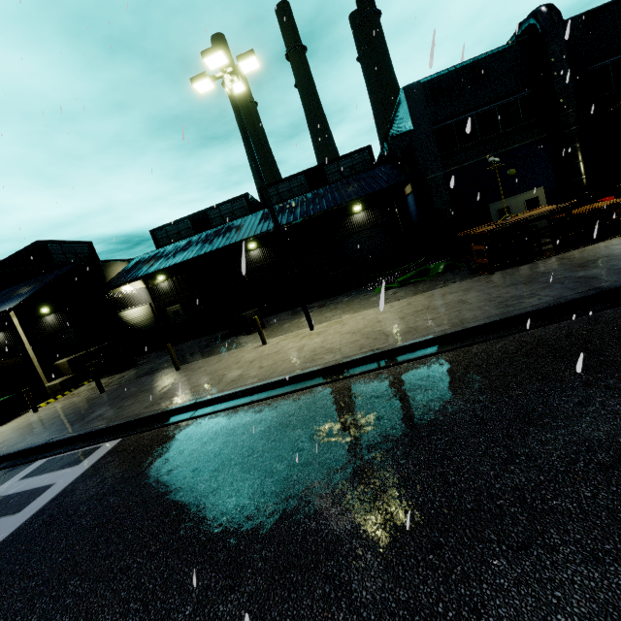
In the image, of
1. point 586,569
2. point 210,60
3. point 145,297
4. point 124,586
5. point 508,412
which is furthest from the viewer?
point 145,297

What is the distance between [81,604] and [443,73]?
23.4 metres

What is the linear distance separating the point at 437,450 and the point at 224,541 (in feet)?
9.50

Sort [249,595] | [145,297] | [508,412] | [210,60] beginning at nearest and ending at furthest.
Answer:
[249,595], [508,412], [210,60], [145,297]

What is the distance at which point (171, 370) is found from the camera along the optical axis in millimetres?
13891

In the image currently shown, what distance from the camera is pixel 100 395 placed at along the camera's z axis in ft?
44.5

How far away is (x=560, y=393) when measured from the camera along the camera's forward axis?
14.4 ft

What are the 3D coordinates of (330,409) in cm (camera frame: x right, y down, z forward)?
(39, 196, 612)

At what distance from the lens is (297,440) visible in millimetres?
5449

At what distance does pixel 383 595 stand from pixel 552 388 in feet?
12.2

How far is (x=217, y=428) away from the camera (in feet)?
22.9

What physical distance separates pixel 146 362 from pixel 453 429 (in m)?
19.5

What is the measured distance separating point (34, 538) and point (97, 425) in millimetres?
4425

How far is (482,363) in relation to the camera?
594cm

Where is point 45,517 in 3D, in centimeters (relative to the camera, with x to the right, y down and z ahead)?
(-486, 379, 568)

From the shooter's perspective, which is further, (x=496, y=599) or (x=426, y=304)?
(x=426, y=304)

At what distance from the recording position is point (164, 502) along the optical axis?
16.3ft

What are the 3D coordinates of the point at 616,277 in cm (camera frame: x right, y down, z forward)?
(717, -78, 727)

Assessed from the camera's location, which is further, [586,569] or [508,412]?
[508,412]

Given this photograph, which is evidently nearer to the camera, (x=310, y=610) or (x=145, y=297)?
(x=310, y=610)

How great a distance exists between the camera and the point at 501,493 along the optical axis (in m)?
3.21

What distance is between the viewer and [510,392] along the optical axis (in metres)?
4.79

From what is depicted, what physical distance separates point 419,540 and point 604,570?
1.36 m
